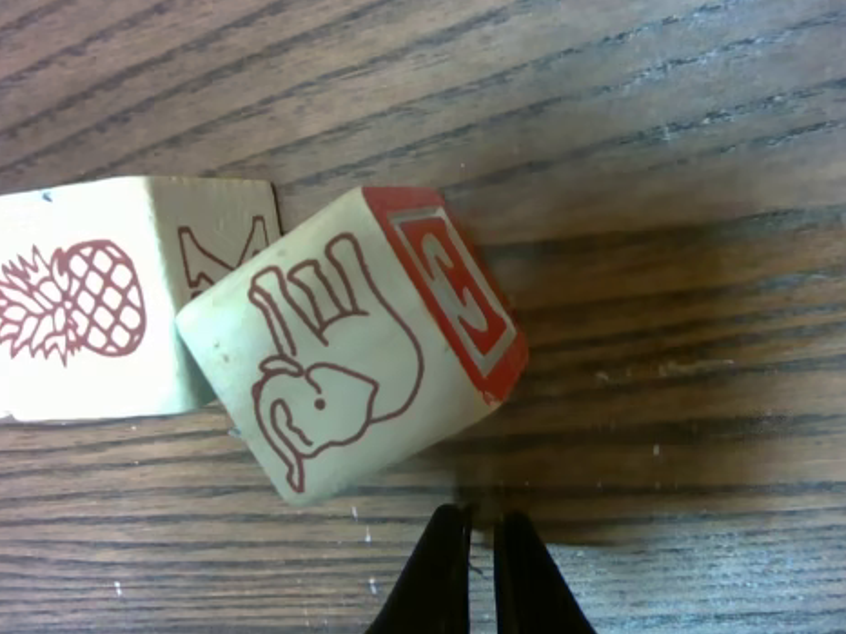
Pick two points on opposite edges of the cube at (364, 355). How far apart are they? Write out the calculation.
True size ~ 2.9 cm
Endpoints: (291, 233), (419, 447)
Size in the image = sqrt((419 - 291)**2 + (447 - 233)**2) = 249 px
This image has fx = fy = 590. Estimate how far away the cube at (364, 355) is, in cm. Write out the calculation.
Distance from the camera = focal length * true size / size in the image = 590 * 2.9 / 249 = 6.9 cm
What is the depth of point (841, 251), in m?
0.083
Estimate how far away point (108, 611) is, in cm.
12.6
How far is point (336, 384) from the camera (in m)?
0.069
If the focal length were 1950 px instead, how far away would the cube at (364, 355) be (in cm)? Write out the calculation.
Distance from the camera = focal length * true size / size in the image = 1950 * 2.9 / 249 = 22.7 cm
